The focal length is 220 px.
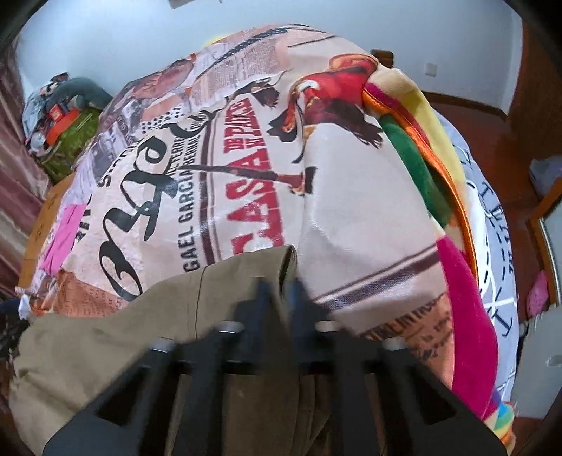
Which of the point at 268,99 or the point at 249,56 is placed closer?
the point at 268,99

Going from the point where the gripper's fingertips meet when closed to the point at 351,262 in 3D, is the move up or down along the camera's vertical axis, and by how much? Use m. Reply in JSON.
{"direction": "up", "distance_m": 0.020}

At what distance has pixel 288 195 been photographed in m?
0.158

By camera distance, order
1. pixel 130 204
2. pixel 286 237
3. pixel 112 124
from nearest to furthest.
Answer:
pixel 286 237
pixel 130 204
pixel 112 124

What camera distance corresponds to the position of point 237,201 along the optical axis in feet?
0.527

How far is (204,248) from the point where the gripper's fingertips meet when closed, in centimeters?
6.2

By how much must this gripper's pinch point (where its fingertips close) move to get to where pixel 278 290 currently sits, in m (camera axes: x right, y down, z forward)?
(0.001, -0.006, -0.015)

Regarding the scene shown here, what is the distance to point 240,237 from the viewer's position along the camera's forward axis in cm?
15.2

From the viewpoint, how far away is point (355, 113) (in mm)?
154

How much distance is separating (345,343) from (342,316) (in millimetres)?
45

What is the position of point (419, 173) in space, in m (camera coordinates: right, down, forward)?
(0.126, -0.052, 0.154)

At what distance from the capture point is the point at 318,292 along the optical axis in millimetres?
116

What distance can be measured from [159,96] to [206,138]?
0.341 meters

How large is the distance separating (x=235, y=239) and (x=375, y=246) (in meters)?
0.093

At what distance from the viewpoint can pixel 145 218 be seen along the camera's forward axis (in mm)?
161

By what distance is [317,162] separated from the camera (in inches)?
5.01

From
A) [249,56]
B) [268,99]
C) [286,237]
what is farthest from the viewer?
[249,56]

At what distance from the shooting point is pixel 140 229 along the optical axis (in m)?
0.157

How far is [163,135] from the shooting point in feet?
0.710

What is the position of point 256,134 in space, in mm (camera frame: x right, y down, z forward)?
(-19, -99, 204)

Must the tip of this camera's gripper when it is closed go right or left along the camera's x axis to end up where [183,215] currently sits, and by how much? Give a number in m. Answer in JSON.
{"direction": "left", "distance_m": 0.073}

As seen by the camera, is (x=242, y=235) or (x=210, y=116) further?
(x=210, y=116)

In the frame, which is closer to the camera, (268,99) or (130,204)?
(130,204)

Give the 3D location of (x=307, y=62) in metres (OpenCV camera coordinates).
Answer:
(0.043, -0.224, 0.218)

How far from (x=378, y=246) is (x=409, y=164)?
102mm

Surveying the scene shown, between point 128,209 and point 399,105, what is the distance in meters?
0.279
